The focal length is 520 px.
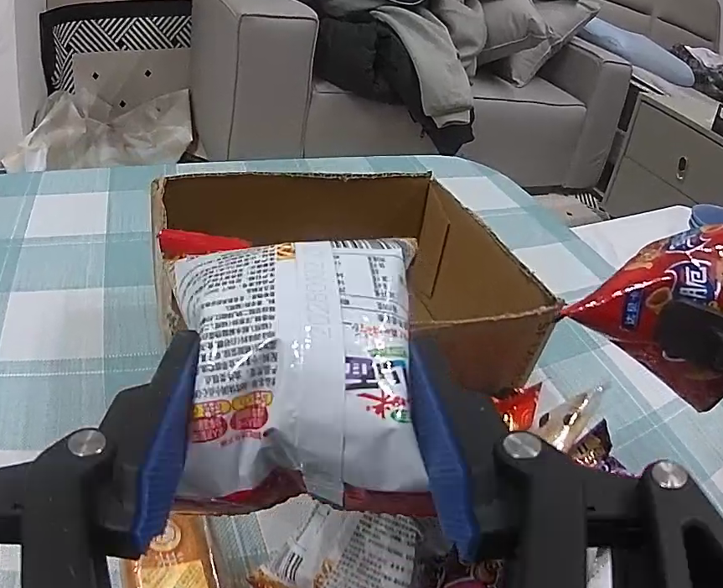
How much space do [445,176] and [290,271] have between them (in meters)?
0.642

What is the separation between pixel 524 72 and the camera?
1823 mm

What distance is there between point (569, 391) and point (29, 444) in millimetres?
427

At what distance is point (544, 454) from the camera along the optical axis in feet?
0.271

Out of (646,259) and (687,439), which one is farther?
(687,439)

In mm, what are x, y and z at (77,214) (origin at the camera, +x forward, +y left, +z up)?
(502, 312, 80)

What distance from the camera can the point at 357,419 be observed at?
106mm

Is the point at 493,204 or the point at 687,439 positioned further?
the point at 493,204

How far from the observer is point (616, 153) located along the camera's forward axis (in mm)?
2036

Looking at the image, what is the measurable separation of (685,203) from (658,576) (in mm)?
1679

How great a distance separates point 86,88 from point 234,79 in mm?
1260

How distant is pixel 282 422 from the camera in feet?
0.349

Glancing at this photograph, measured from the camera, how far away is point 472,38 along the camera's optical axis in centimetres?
151.9

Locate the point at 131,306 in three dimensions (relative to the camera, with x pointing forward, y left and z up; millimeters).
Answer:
(416, 198, -15)

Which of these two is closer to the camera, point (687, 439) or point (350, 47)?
point (687, 439)

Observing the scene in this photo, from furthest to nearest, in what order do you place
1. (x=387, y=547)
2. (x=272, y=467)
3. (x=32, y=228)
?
(x=32, y=228) → (x=387, y=547) → (x=272, y=467)

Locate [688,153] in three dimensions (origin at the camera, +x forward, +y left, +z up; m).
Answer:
(1.335, -1.035, 0.387)

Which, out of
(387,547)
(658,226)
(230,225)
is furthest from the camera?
(658,226)

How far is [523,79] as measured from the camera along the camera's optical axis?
1844mm

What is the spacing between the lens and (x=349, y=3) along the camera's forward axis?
138.5 cm

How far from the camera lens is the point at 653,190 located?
152.1 centimetres

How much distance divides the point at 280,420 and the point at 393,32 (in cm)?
139.7

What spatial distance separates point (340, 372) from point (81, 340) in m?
0.344
